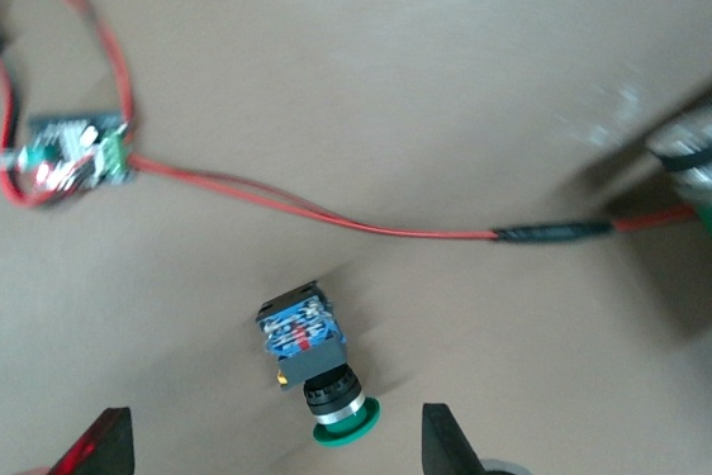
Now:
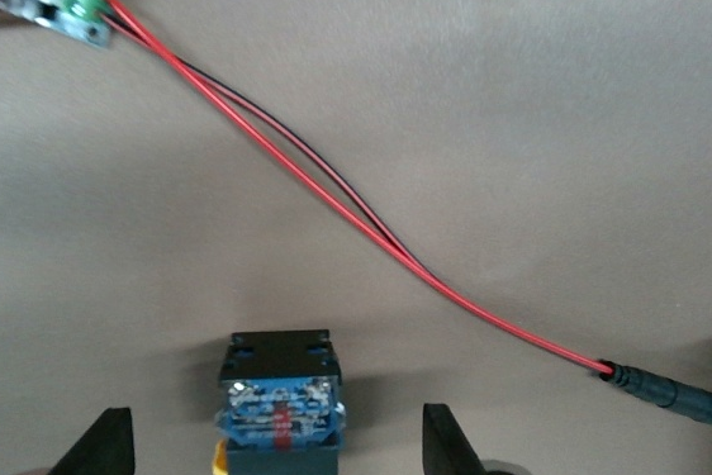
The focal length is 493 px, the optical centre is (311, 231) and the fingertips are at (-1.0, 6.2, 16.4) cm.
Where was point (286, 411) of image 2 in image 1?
[297, 326]
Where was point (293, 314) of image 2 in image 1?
[290, 278]
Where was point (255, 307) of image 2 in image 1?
[267, 283]
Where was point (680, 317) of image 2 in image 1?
[528, 182]
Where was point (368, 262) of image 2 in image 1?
[320, 232]
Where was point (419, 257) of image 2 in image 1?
[347, 215]
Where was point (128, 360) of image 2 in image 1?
[211, 340]
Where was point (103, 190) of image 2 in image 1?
[162, 253]
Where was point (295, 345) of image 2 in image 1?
[295, 293]
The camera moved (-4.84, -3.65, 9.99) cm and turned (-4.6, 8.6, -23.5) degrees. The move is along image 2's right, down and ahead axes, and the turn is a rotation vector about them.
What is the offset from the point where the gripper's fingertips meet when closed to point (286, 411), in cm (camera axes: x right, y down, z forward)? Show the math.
Match in image 1: (297, 326)
Lens distortion: small
Corrected for the turn = (297, 326) rotated by (4.6, -8.6, 23.5) degrees = (195, 259)
Parallax in y = 259 − 411 = -152 px
Pixels from centre = 259 − 231 = 28 px
Depth = (focal length × move down − pixels from centre × move ahead) ÷ parallax = (493 × (-3.65) − 28 × 9.99) ÷ (-152) = (-1799.45 − 279.72) ÷ (-152) = -2079.17 ÷ (-152) = 13.7 cm
Right of the camera = (x − centre x) × depth ÷ focal length = (286 − 311) × 13.7 ÷ 493 = -0.7 cm
Down from the camera = (y − centre y) × depth ÷ focal length = (411 − 231) × 13.7 ÷ 493 = 5.0 cm
From the fingertips = (right, down, depth) − fingertips = (-0.7, 5.0, 13.7) − (-1.0, 6.2, 16.4) = (0.3, -1.2, -2.7) cm
Between the fingers? maybe
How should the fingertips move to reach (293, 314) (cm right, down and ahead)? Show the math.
Match in image 1: (290, 278)
Lens distortion: small
Corrected for the turn = (290, 278) rotated by (4.6, -8.6, 23.5) degrees = (208, 212)
Parallax in y = 212 − 314 = -102 px
Pixels from centre = 212 − 231 = -19 px
Depth = (focal length × move down − pixels from centre × move ahead) ÷ parallax = (493 × (-3.65) − (-19) × 9.99) ÷ (-102) = (-1799.45 − (-189.81)) ÷ (-102) = -1609.64 ÷ (-102) = 15.8 cm
Right of the camera = (x − centre x) × depth ÷ focal length = (293 − 311) × 15.8 ÷ 493 = -0.6 cm
Down from the camera = (y − centre y) × depth ÷ focal length = (314 − 231) × 15.8 ÷ 493 = 2.7 cm
From the fingertips = (right, down, depth) − fingertips = (-0.6, 2.7, 15.8) − (-1.0, 6.2, 16.4) = (0.4, -3.5, -0.6) cm
Between the fingers? no
